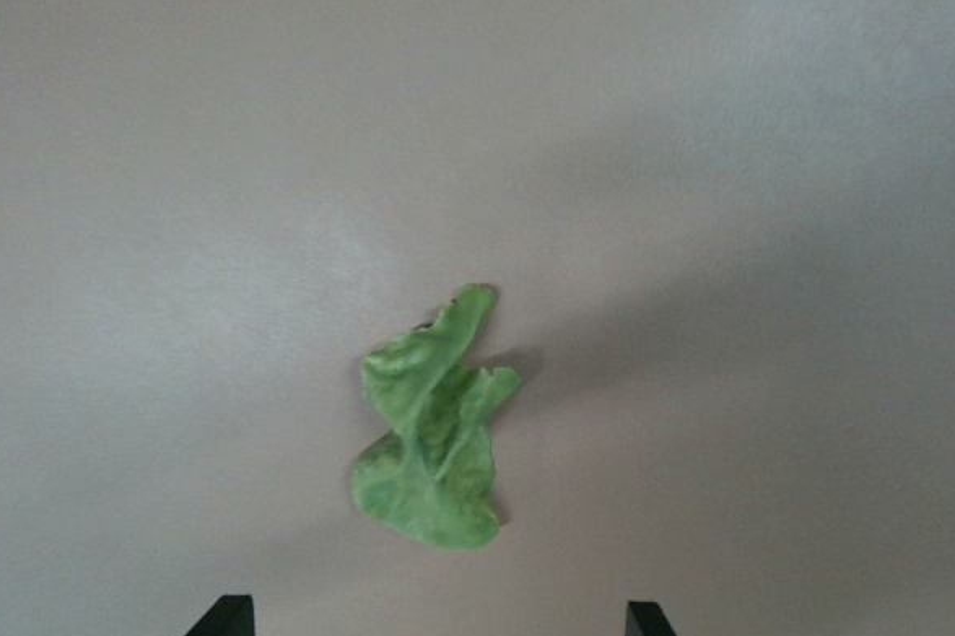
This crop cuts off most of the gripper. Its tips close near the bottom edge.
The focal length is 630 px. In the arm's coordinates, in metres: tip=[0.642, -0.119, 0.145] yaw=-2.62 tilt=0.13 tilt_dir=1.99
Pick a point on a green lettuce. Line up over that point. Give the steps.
Green lettuce: at (422, 477)
Going straight down, the gripper lands at: (461, 467)
Gap right in the picture ~ -0.016 m
Gap up in the picture ~ 0.001 m
Picture right, in the arm's axes = (cos(yaw), sin(yaw)) = (cos(-2.62), sin(-2.62)) = (-0.867, -0.498)
Picture up, in the arm's axes = (-sin(yaw), cos(yaw)) = (0.498, -0.867)
Move = gap right * picture right + gap up * picture up = -0.016 * (-0.867, -0.498) + 0.001 * (0.498, -0.867) = (0.014, 0.007) m
Target = tip + move = (0.642, -0.119) + (0.014, 0.007) = (0.656, -0.112) m
Distance to move = sqrt(0.014**2 + 0.007**2) = 0.016 m
Lined up before the move (within 0.02 m)? 0.016 < 0.02, so yes
